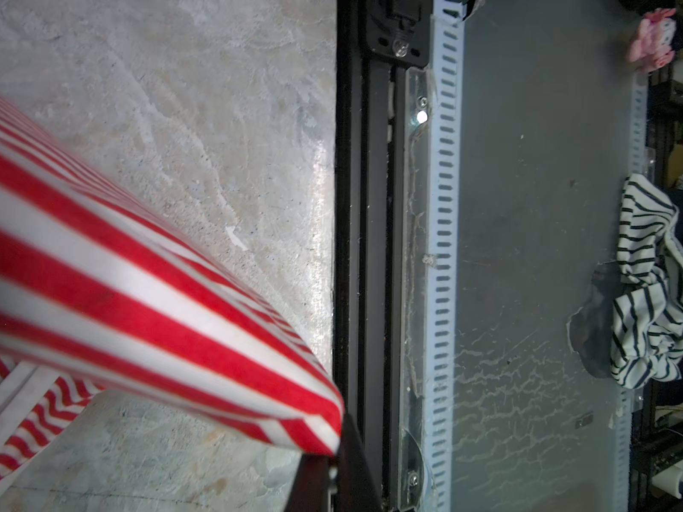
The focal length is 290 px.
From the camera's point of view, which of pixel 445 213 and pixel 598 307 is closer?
pixel 445 213

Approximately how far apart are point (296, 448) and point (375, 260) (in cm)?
20.1

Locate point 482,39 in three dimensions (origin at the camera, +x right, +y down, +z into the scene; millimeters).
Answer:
(153, -222, 326)

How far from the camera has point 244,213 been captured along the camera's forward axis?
22.8 cm

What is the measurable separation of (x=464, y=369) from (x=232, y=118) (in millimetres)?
325

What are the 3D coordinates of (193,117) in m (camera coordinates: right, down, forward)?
(-0.111, -0.097, 0.212)

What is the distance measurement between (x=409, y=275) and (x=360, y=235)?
64 millimetres

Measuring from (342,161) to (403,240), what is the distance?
0.09 m

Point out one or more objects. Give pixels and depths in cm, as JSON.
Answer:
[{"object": "striped cloth", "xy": [652, 288], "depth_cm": 43.7}]

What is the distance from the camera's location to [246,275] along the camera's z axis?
22.9cm

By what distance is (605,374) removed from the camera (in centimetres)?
44.5

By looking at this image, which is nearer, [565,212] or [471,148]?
[471,148]

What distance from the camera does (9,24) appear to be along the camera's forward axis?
0.17 meters

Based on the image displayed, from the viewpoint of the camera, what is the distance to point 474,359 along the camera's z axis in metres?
0.33

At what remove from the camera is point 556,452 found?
39.4 cm

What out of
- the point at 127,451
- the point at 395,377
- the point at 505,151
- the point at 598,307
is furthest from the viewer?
the point at 598,307

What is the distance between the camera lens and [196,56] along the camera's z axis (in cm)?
21.3

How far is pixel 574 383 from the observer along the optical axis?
411 millimetres
